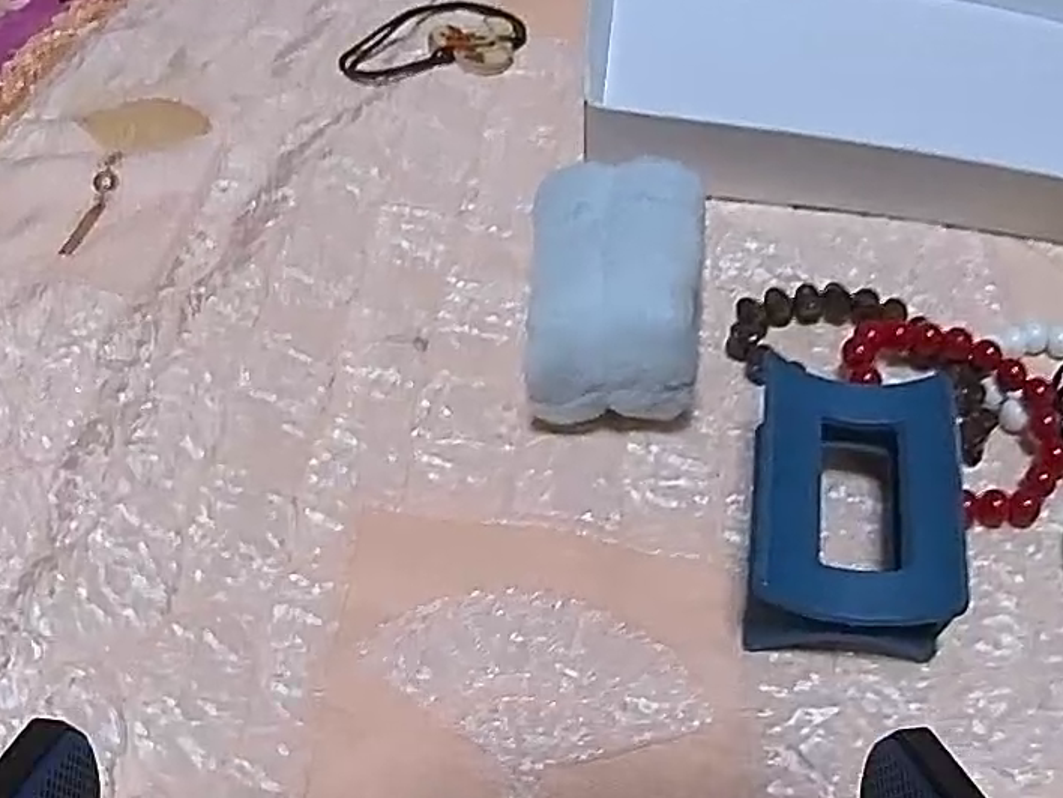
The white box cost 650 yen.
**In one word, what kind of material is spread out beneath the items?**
Fabric

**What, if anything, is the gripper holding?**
Nothing

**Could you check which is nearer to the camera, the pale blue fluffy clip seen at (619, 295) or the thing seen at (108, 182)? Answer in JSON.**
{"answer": "pale blue fluffy clip"}

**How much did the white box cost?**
650 yen

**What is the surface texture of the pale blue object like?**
It looks soft and fluffy, like plush fabric.

